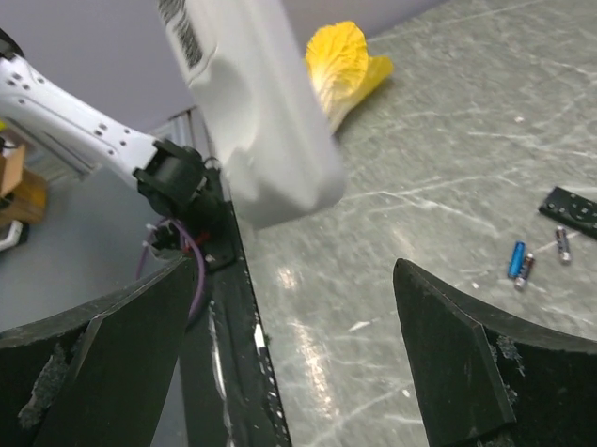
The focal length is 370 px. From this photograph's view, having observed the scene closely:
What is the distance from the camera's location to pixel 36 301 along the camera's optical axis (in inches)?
24.87

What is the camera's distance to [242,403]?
43.2 cm

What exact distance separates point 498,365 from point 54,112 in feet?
1.71

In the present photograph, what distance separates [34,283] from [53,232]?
10.5cm

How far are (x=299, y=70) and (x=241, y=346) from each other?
16.60 inches

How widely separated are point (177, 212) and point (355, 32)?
38.3 cm

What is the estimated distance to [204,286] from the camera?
0.53 metres

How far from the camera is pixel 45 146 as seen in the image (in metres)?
0.70

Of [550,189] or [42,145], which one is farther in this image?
[42,145]

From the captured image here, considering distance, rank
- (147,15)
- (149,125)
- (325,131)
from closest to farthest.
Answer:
(325,131) < (147,15) < (149,125)

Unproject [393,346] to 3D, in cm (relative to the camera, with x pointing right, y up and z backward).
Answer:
(10.6, -13.7, -41.1)

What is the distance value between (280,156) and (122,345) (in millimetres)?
65

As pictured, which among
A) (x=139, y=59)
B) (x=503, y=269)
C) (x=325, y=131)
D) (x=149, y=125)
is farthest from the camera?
(x=149, y=125)

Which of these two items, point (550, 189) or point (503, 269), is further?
point (550, 189)

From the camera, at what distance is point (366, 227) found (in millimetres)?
500

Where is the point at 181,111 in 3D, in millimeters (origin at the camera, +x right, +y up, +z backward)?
(-242, 233, -769)

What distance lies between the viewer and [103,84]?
2.220 feet

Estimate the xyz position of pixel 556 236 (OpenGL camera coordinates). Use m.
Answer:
(0.294, -0.015, -0.413)

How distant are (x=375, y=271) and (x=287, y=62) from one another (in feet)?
1.27

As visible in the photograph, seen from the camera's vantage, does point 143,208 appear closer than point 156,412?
No

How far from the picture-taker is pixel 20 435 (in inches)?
2.59

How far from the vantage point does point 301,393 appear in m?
0.42

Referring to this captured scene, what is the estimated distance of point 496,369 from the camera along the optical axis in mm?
68
